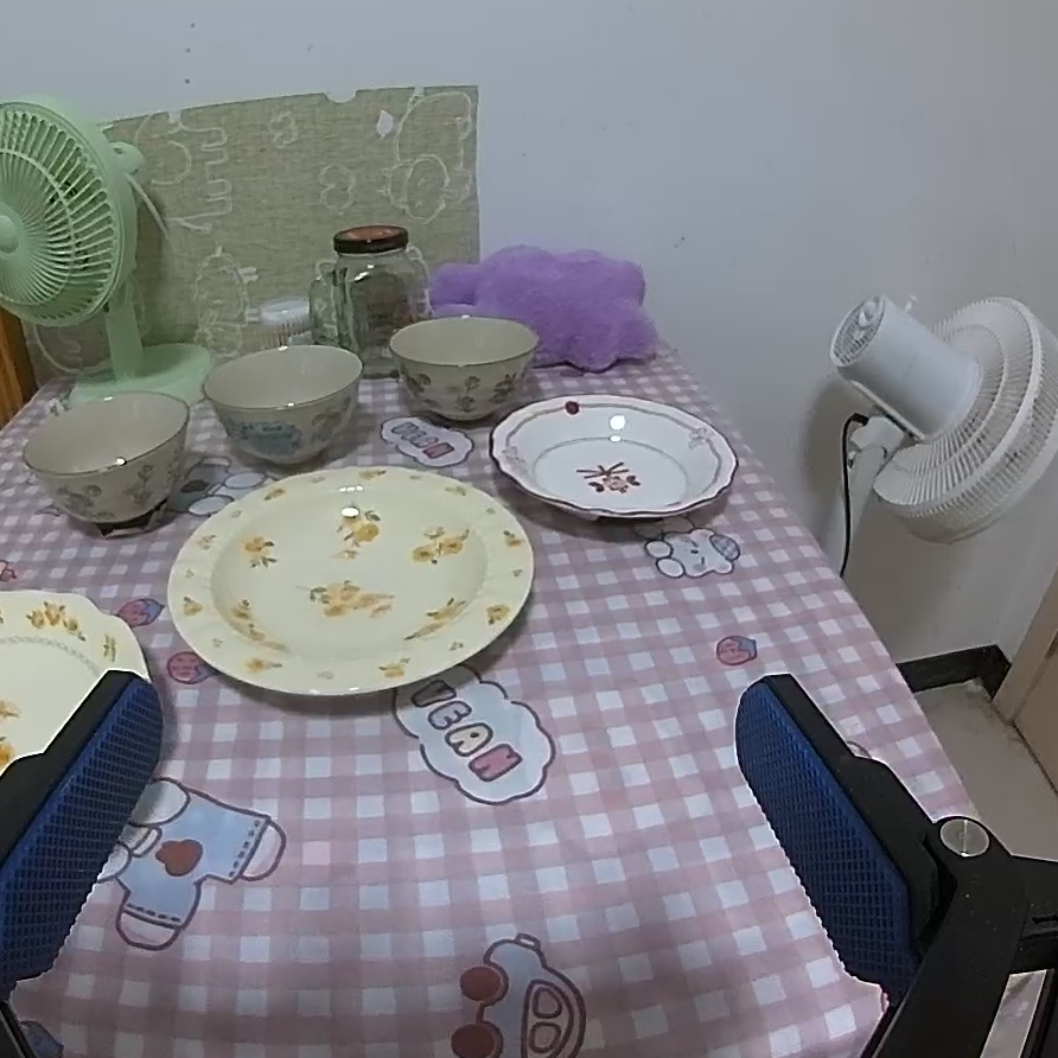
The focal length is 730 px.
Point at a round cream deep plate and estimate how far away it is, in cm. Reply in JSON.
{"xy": [348, 569], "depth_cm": 44.1}
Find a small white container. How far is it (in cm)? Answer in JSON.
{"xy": [282, 318], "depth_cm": 68.6}
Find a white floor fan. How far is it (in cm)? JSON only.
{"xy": [951, 410], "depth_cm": 62.8}
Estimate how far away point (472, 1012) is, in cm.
21.4
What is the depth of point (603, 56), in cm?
65.4
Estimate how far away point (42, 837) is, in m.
0.07
